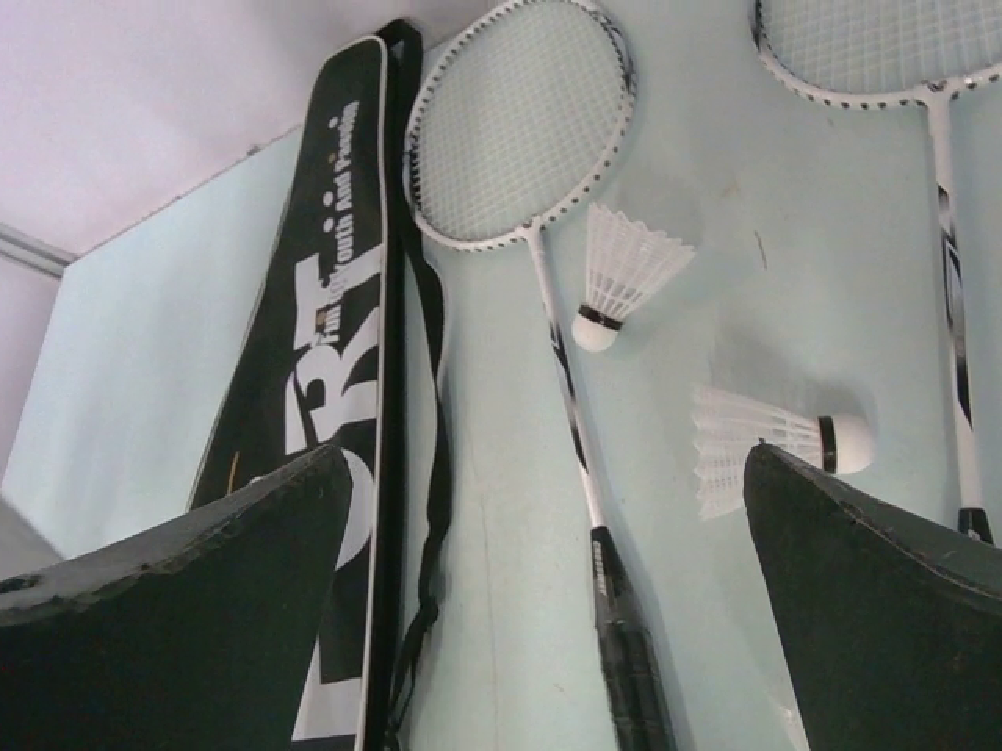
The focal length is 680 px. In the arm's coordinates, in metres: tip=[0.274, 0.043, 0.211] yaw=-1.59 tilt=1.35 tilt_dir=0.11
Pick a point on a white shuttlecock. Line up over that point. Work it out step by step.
White shuttlecock: pixel (639, 257)
Where the gripper would land: (778, 572)
Gap right in the image: about -0.040 m
Gap up in the image: about 0.164 m
Image right, in the arm's axes = (cos(yaw), sin(yaw)) = (cos(-1.59), sin(-1.59)) = (-0.019, -1.000)
Image up, in the arm's axes = (-sin(yaw), cos(yaw)) = (1.000, -0.019)
Move = gap right * image right + gap up * image up = -0.040 * (-0.019, -1.000) + 0.164 * (1.000, -0.019) = (0.165, 0.037) m
Goal = tip + move = (0.274, 0.043) + (0.165, 0.037) = (0.439, 0.080) m
Distance to move = sqrt(0.165^2 + 0.037^2) = 0.169 m
Already lined up (within 0.02 m)? 0.169 >= 0.02, so no
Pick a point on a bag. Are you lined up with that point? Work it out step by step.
Bag: pixel (317, 391)
Where the gripper would land: (778, 572)
Gap right in the image: about -0.313 m
Gap up in the image: about 0.156 m
Image right, in the arm's axes = (cos(yaw), sin(yaw)) = (cos(-1.59), sin(-1.59)) = (-0.019, -1.000)
Image up, in the arm's axes = (-sin(yaw), cos(yaw)) = (1.000, -0.019)
Move = gap right * image right + gap up * image up = -0.313 * (-0.019, -1.000) + 0.156 * (1.000, -0.019) = (0.162, 0.310) m
Goal = tip + move = (0.274, 0.043) + (0.162, 0.310) = (0.436, 0.353) m
Distance to move = sqrt(0.162^2 + 0.310^2) = 0.350 m
Lined up (within 0.02 m)? 0.350 >= 0.02, so no
